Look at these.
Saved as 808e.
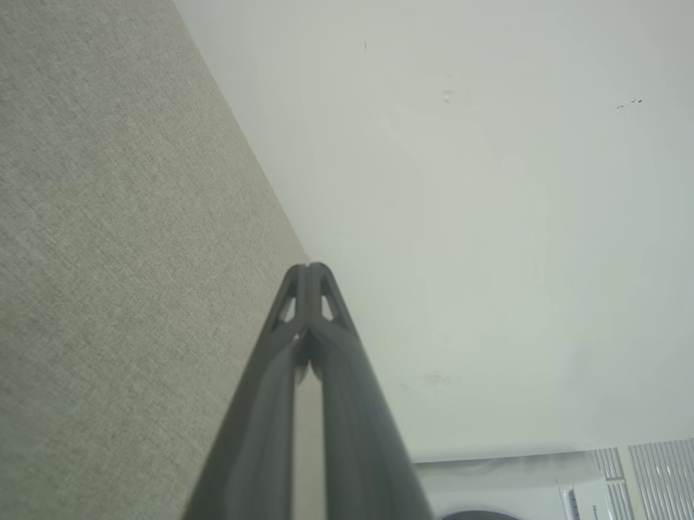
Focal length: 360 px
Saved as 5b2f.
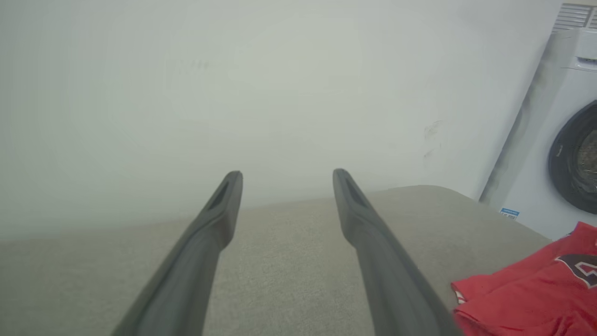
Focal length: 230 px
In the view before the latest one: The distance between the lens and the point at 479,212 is 670 mm.
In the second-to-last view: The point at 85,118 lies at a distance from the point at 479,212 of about 623 mm.
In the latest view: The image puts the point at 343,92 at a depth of 608 mm.
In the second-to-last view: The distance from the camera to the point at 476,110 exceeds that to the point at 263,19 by 76 mm.
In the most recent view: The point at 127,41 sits 405 mm from the camera.
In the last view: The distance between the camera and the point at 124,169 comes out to 473 mm.
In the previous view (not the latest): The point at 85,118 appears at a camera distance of 185 mm.
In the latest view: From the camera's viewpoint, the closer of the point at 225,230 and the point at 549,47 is the point at 225,230.
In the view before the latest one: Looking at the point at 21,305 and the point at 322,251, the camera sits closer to the point at 21,305.
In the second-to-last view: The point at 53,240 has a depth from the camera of 154 mm.
